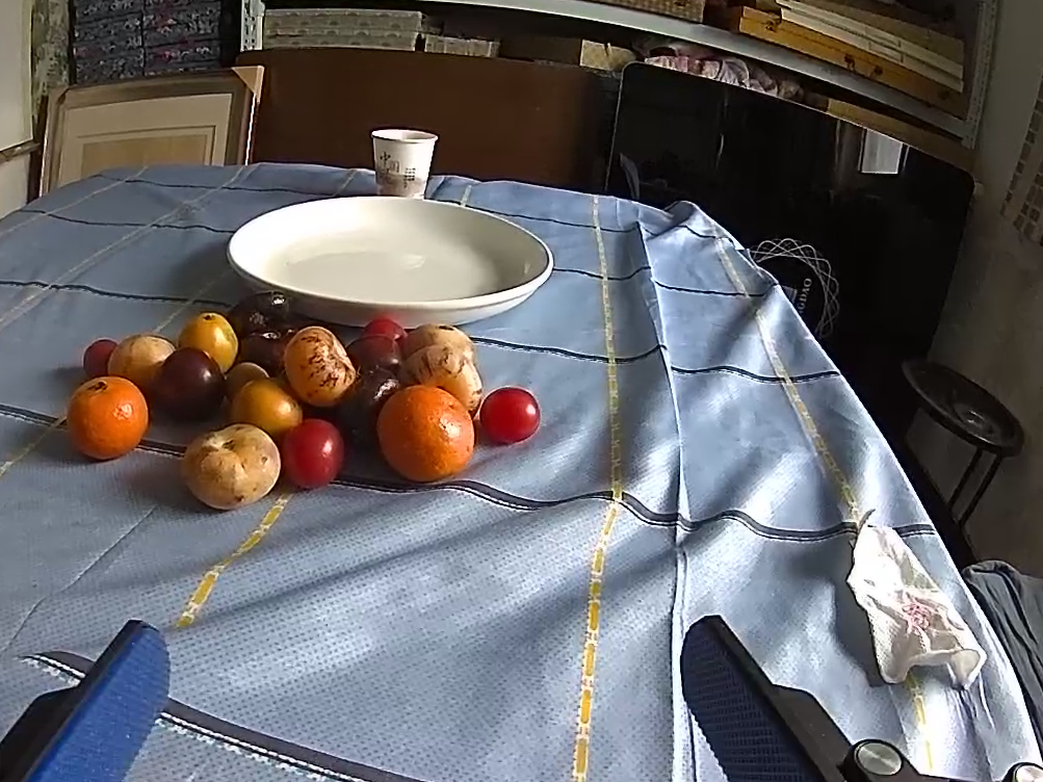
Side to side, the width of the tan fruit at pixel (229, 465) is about 45 mm.
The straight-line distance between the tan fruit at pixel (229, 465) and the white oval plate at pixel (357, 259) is 310 mm.
